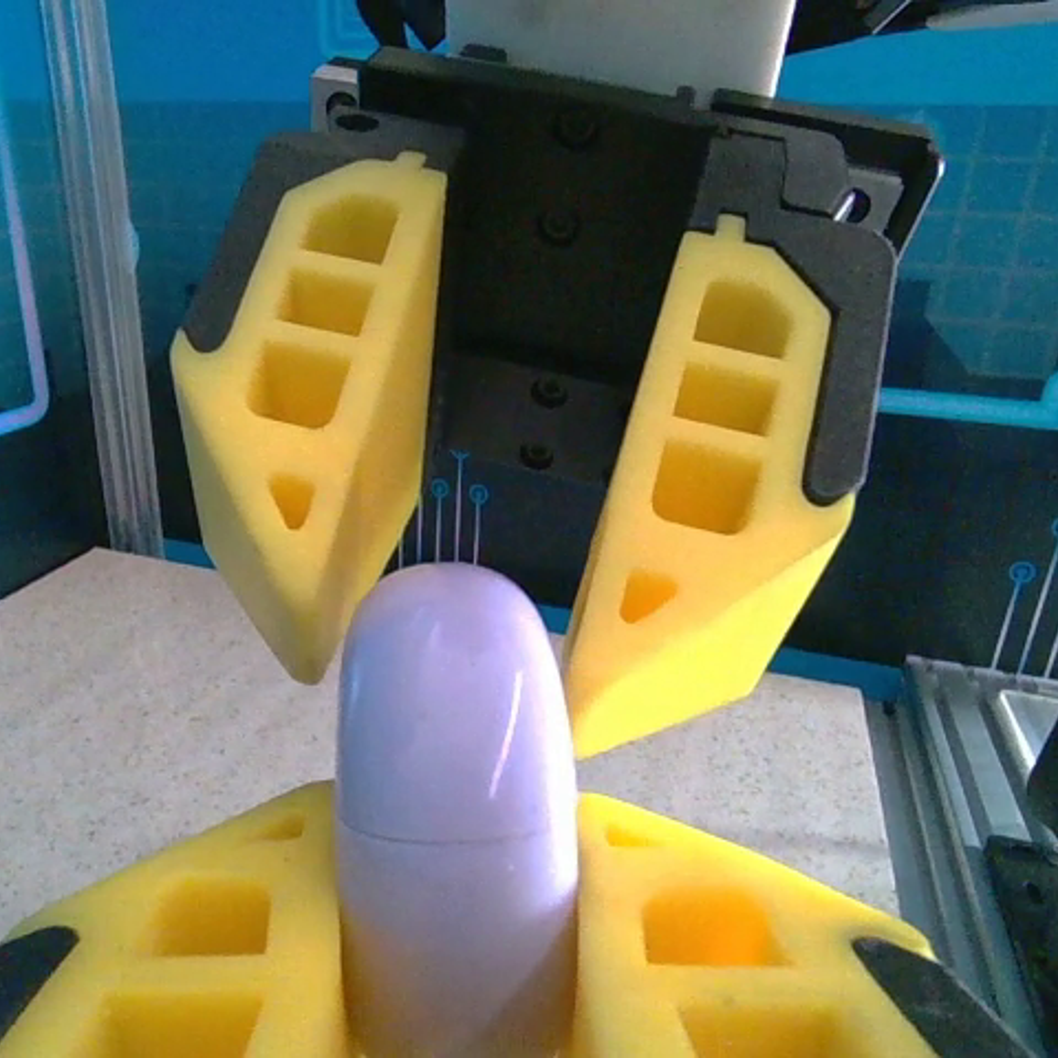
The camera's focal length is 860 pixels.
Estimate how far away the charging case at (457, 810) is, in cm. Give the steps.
True span ≈ 1.9 cm
Edges: (336, 810), (576, 810)
Apparent span = 576 - 336 = 240 px
Distance = focal length · true span / apparent span = 860 · 1.9 / 240 = 6.8 cm
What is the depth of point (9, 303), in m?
0.715
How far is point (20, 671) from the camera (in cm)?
64.2
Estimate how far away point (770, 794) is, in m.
0.531
